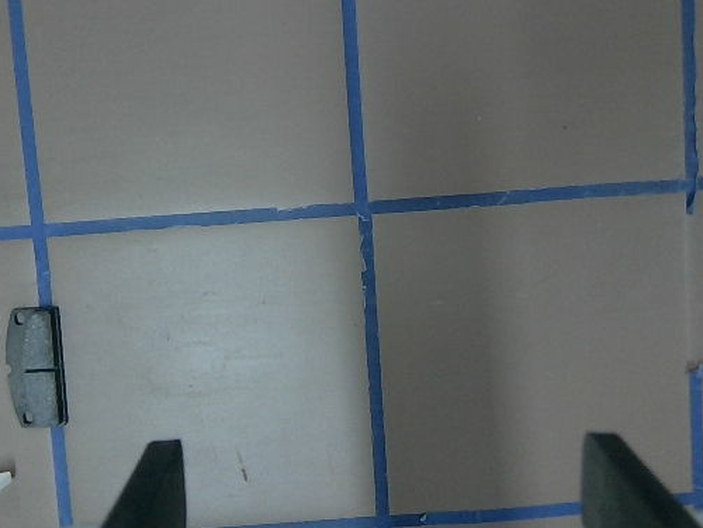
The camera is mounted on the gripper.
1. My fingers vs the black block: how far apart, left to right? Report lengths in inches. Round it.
9 in to the left, more or less.
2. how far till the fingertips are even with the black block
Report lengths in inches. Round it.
Approx. 12 in.
